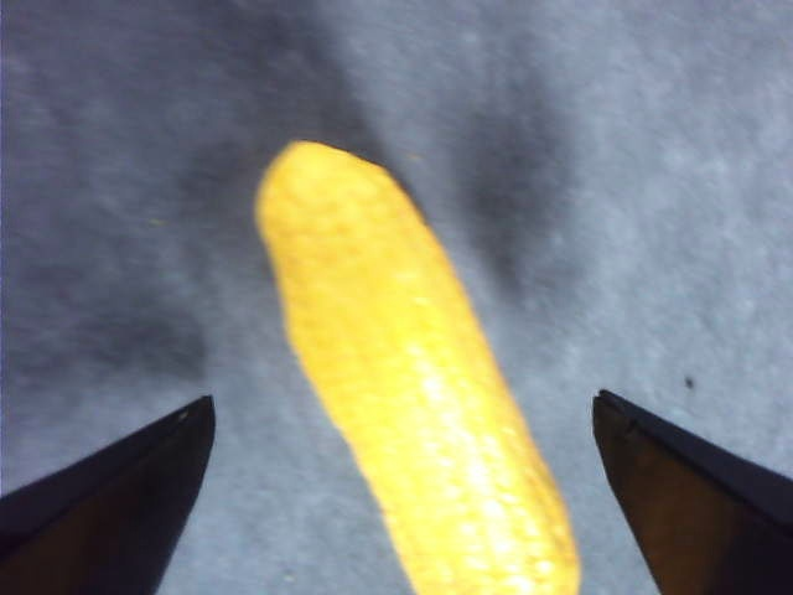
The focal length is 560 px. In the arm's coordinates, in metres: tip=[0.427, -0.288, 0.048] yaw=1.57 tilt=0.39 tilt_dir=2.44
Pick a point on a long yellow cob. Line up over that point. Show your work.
Long yellow cob: at (409, 397)
Going straight down, the gripper lands at: (405, 411)
Error right in the image ≈ -0.001 m
Error up in the image ≈ 0.005 m
Image right, in the arm's axes = (cos(yaw), sin(yaw)) = (cos(1.57), sin(1.57)) = (0.001, 1.000)
Image up, in the arm's axes = (-sin(yaw), cos(yaw)) = (-1.000, 0.001)
Move = error right * image right + error up * image up = -0.001 * (0.001, 1.000) + 0.005 * (-1.000, 0.001) = (-0.005, -0.001) m
Goal = tip + move = (0.427, -0.288) + (-0.005, -0.001) = (0.422, -0.289) m
Length of the move = sqrt((-0.005)^2 + (-0.001)^2) = 0.005 m
Lined up already (within 0.02 m)? 0.005 < 0.02, so yes
